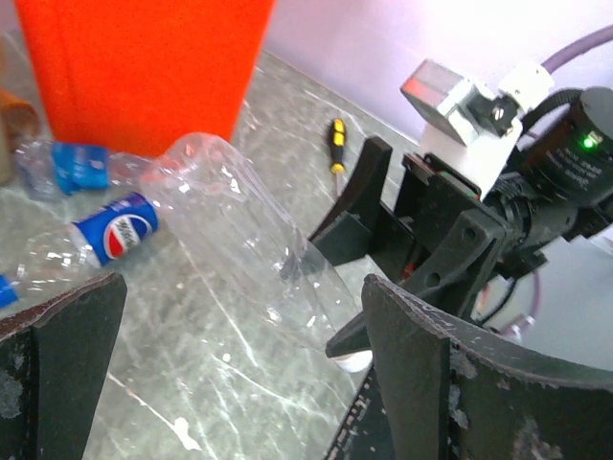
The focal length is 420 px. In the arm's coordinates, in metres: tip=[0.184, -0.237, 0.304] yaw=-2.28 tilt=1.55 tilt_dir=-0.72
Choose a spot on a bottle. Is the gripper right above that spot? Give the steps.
Bottle: pixel (224, 216)
Going straight down, the gripper lands at: (174, 442)
Gap right in the picture ~ -0.003 m
Gap up in the picture ~ 0.059 m
Picture right, in the arm's axes = (cos(yaw), sin(yaw)) = (cos(-2.28), sin(-2.28)) = (-0.651, -0.759)
Picture up, in the arm's axes = (-sin(yaw), cos(yaw)) = (0.759, -0.651)
Move = gap right * picture right + gap up * picture up = -0.003 * (-0.651, -0.759) + 0.059 * (0.759, -0.651) = (0.047, -0.036) m
New position = tip + move = (0.184, -0.237) + (0.047, -0.036) = (0.231, -0.273) m
Length of the move = sqrt(0.047**2 + (-0.036)**2) = 0.059 m
Lined up (within 0.02 m)? 0.059 >= 0.02, so no
